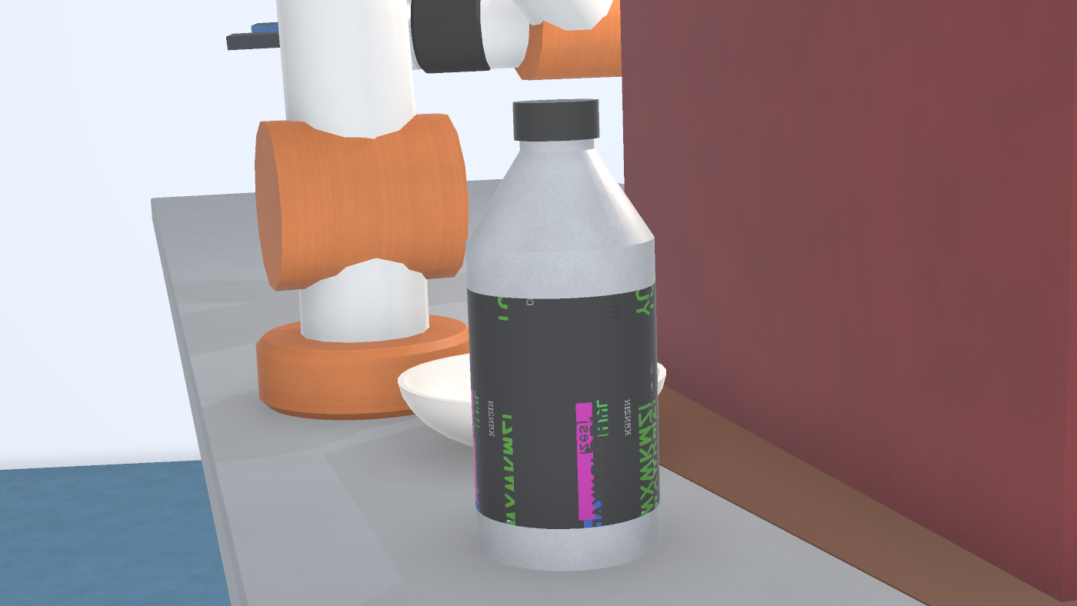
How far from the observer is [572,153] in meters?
0.530

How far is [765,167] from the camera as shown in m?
0.672

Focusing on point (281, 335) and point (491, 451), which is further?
point (281, 335)

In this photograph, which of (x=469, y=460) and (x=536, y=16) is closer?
(x=469, y=460)

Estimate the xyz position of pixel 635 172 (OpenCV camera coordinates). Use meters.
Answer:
(0.052, -0.070, 0.831)

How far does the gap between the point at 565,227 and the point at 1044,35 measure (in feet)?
0.532

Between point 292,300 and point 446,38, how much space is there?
222 millimetres

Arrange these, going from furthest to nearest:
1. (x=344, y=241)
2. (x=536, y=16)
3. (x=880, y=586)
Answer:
(x=536, y=16) → (x=344, y=241) → (x=880, y=586)

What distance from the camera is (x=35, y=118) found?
11.849 feet

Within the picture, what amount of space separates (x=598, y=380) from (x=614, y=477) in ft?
0.115

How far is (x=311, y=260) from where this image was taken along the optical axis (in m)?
0.758

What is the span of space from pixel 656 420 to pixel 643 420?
1.3 cm

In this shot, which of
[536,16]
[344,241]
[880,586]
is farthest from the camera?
[536,16]

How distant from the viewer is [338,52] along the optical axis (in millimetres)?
762

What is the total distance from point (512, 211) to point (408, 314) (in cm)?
26.7

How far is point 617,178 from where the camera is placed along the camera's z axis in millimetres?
3728

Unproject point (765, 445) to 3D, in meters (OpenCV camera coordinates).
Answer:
(0.100, 0.063, 0.686)

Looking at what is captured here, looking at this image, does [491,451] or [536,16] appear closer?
[491,451]

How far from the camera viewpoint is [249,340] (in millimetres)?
983

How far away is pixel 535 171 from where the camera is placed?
52.8cm

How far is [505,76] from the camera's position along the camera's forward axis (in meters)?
3.671

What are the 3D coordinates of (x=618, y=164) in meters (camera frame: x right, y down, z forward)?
(0.191, -0.333, 3.723)

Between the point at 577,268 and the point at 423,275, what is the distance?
0.290m
